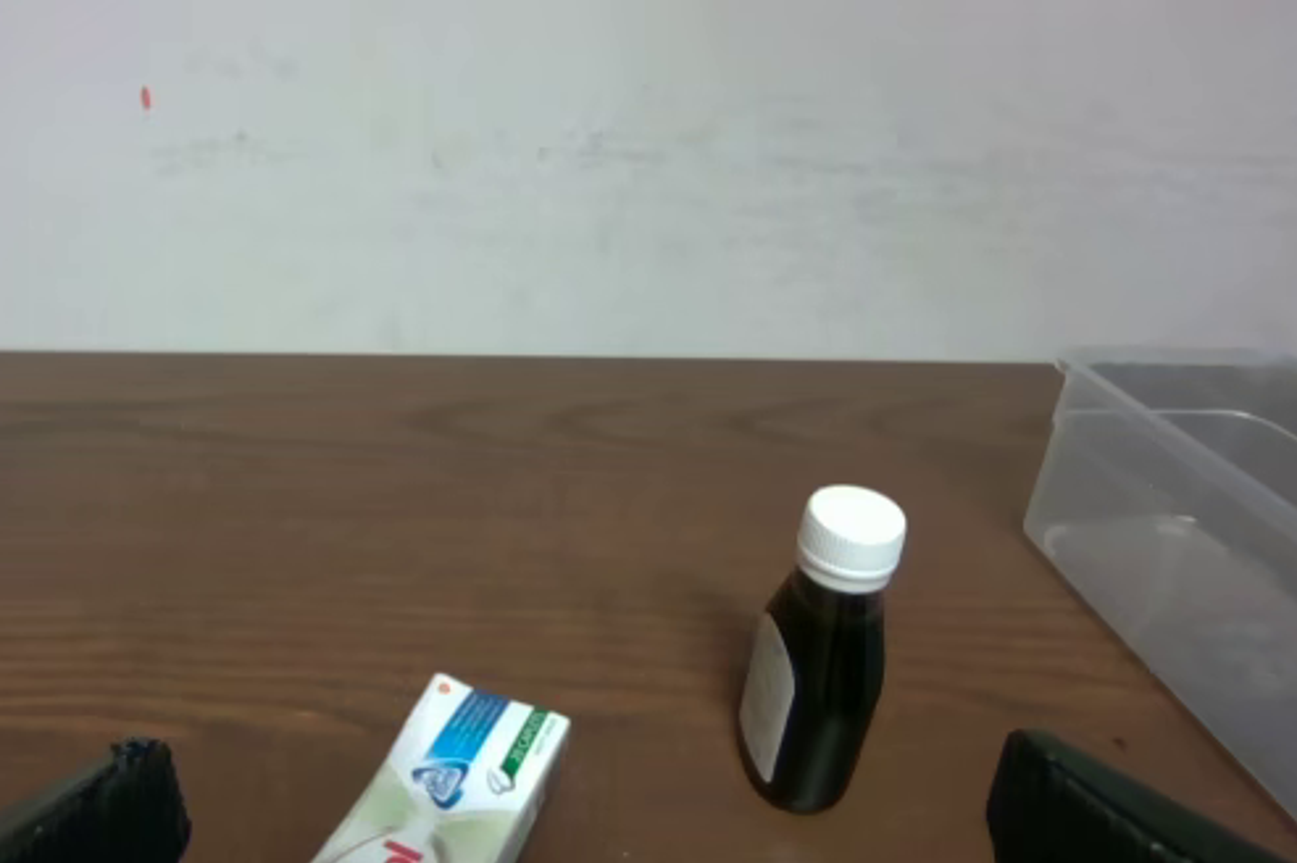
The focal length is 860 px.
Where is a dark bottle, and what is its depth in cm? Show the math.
Location: (814, 669)
Opposite edges: (755, 634), (881, 660)
Size in pixels = √((881 − 755)² + (660 − 634)²) = 129 px
Actual size ≈ 4.1 cm
Distance = focal length × actual size / size in pixels = 860 × 4.1 / 129 = 27.3 cm
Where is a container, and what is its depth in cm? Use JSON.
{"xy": [1211, 524], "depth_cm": 32.2}
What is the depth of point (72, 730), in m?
0.315
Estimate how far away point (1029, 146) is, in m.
0.567
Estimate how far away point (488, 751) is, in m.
0.272
